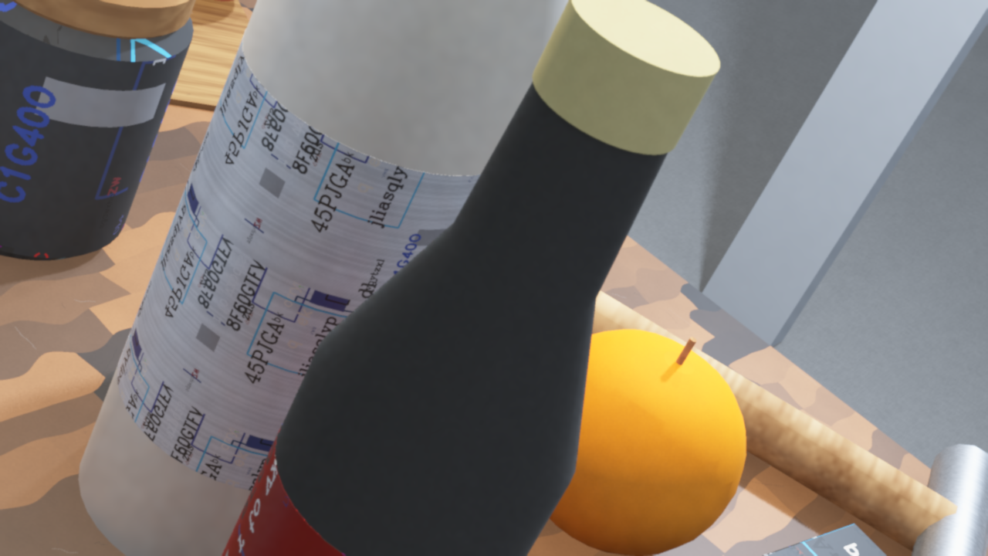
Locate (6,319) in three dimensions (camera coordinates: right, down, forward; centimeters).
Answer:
(-15.8, 1.3, 51.9)

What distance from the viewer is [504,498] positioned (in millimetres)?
315

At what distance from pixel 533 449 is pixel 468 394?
1.9 centimetres

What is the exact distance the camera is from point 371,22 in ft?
1.209

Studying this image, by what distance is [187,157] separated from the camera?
25.44 inches

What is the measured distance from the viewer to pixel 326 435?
12.49 inches

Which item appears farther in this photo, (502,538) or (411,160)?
(411,160)

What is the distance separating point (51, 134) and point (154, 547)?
14.5cm

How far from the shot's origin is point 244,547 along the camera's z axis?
0.343m

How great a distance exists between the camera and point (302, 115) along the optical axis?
384 millimetres

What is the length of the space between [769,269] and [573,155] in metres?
1.787

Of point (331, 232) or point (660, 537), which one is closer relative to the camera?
point (331, 232)

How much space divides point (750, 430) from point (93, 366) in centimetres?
25.7

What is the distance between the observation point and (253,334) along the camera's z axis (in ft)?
1.356

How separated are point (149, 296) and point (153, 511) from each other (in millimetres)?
61

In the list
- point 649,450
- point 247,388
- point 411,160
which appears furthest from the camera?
point 649,450

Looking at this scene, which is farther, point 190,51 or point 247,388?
point 190,51

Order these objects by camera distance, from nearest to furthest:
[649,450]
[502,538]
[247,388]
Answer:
[502,538], [247,388], [649,450]

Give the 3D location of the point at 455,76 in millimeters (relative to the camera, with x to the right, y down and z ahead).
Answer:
(-9, -47, 375)

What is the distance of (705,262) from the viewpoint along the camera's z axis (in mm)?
2210

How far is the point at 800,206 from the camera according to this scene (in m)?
2.001

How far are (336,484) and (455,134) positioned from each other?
104 millimetres

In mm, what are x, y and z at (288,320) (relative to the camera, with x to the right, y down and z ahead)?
(-53, 11, 410)
